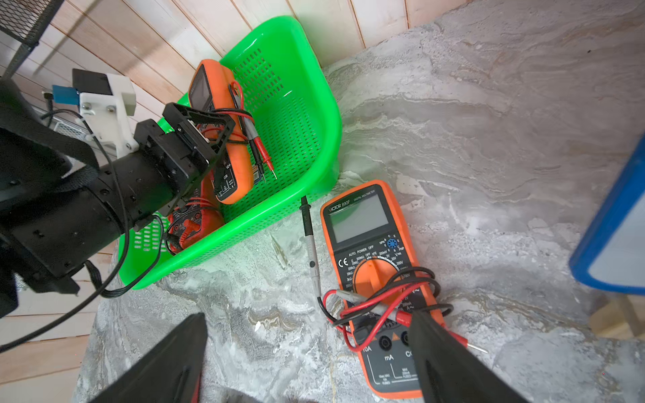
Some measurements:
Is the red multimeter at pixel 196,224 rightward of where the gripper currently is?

No.

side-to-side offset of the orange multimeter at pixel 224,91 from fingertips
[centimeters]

11.3 cm to the left, roughly.

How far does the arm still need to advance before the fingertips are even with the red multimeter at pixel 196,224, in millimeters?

Roughly 204 mm ahead of the tips.

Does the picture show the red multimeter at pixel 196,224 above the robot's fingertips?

Yes.

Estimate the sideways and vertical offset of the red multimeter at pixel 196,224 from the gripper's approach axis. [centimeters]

It's 16.1 cm to the left and 8.3 cm down in the gripper's frame.

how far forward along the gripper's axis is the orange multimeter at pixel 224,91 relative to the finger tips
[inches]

About 10.1 in, forward only.

